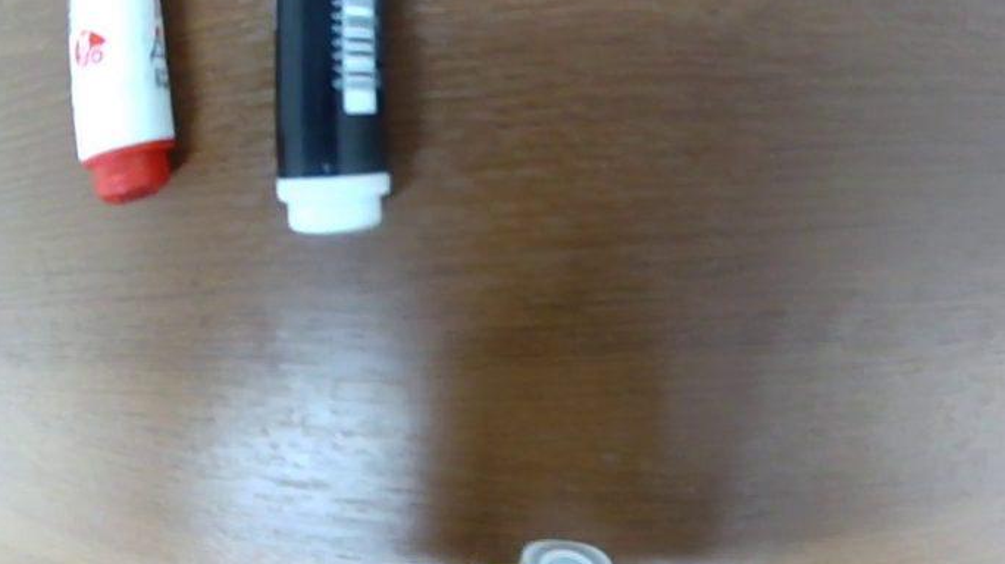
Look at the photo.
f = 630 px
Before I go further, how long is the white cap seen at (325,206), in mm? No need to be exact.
Around 13 mm.
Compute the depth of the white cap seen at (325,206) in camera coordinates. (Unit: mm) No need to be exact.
Around 78 mm.
